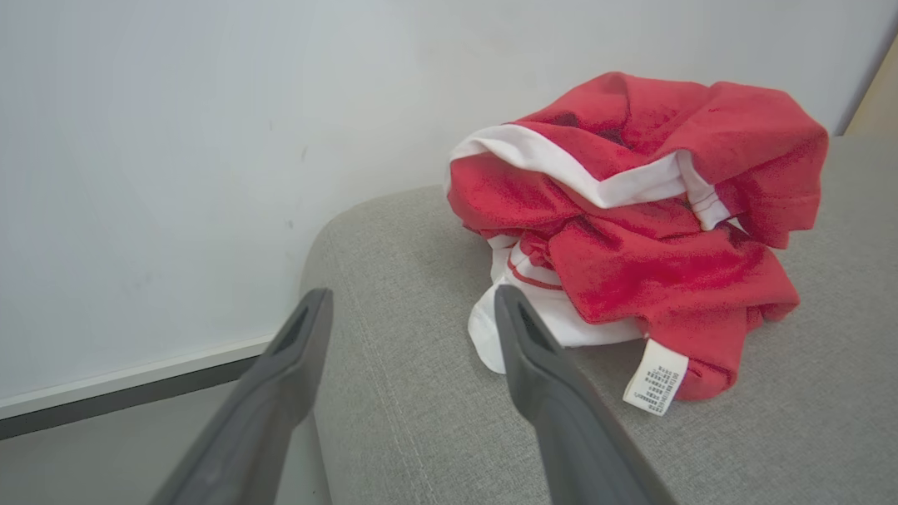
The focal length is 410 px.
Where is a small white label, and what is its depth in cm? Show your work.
Position in the image: (653, 378)
Opposite edges: (642, 408), (670, 350)
Apparent span = sqrt((670 - 642)^2 + (408 - 350)^2) = 64 px
Physical span: about 2.7 cm
Depth = focal length * physical span / apparent span = 410 * 2.7 / 64 = 17.3 cm
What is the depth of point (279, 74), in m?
0.413
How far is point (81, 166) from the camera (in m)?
0.387
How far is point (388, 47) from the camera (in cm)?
43.9
